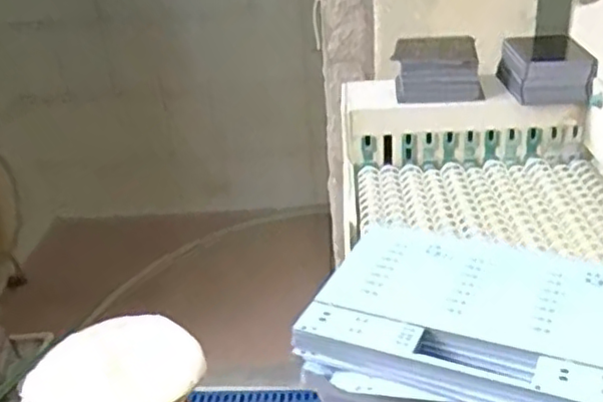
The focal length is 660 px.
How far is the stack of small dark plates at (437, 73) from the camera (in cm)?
119.6
